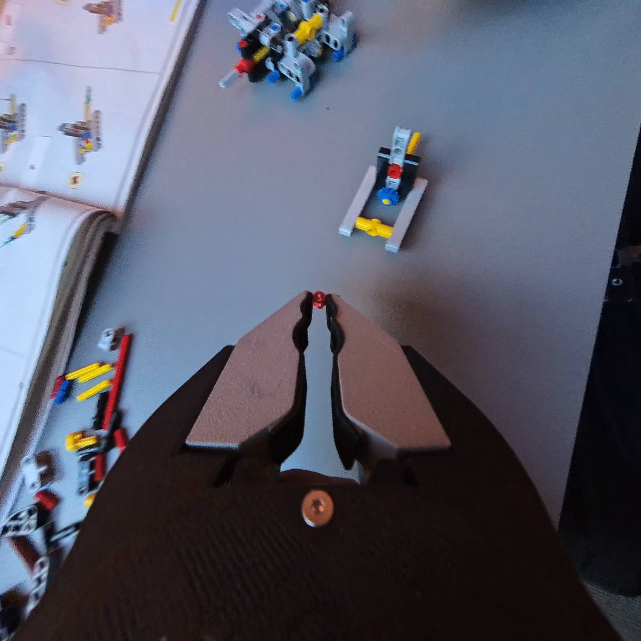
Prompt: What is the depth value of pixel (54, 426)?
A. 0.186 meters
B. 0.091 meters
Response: A.

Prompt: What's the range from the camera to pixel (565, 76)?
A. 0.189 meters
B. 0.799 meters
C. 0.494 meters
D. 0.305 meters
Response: A.

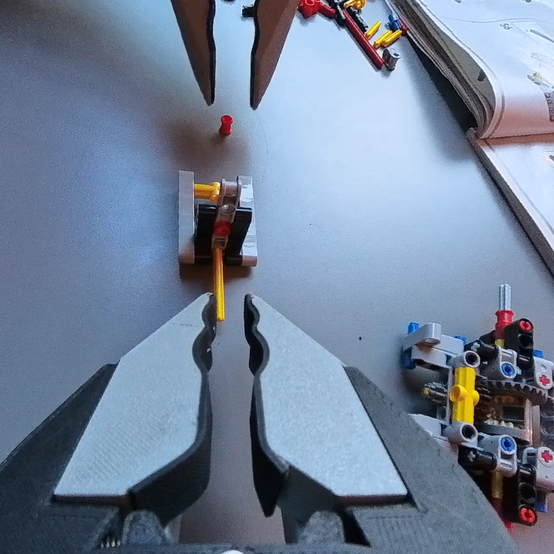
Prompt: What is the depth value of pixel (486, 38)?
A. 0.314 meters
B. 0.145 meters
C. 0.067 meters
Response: A.

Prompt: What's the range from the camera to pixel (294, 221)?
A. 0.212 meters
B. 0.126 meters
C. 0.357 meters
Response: A.

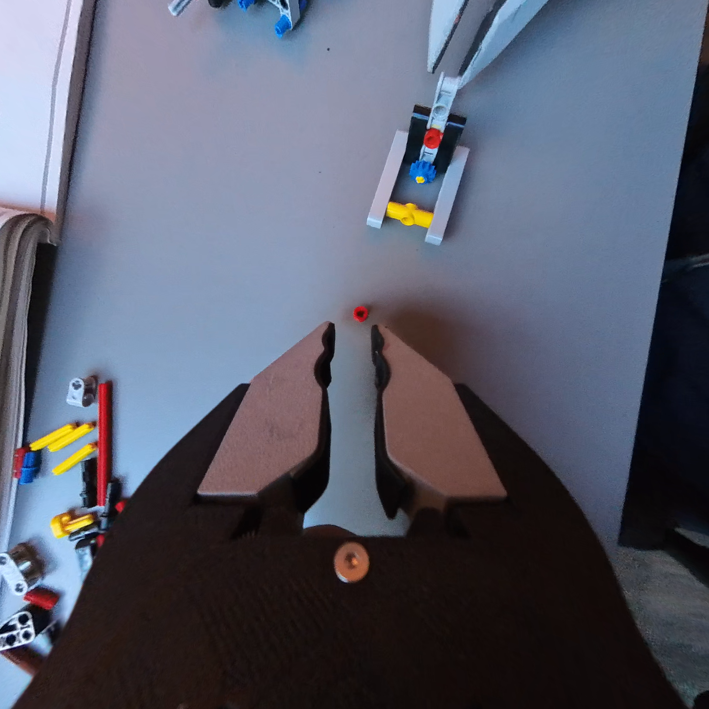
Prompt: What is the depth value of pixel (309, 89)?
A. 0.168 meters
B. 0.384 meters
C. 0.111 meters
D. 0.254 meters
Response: A.

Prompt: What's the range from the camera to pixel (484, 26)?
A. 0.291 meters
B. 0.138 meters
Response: B.

